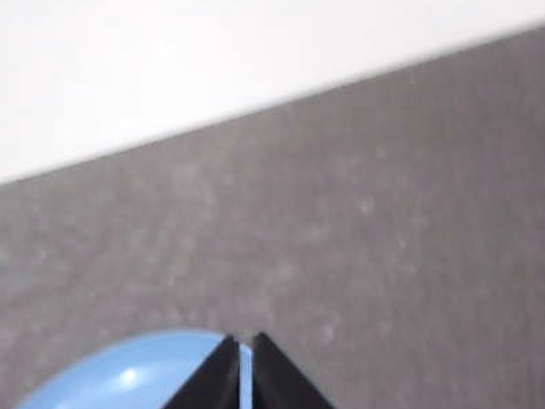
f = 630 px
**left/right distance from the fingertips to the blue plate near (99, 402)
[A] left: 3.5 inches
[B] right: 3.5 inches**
A

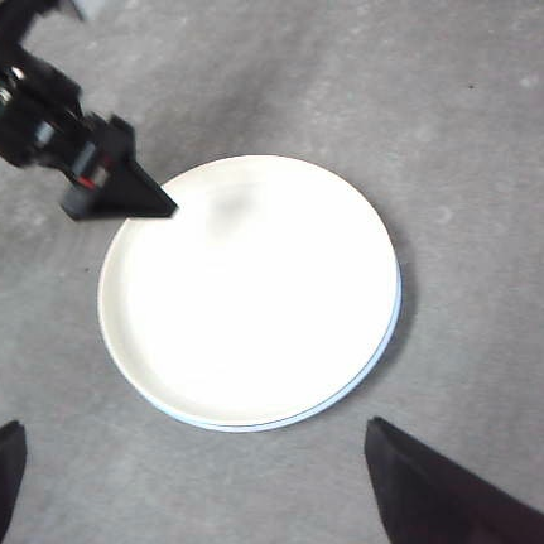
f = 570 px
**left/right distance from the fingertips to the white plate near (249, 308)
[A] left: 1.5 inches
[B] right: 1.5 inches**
B

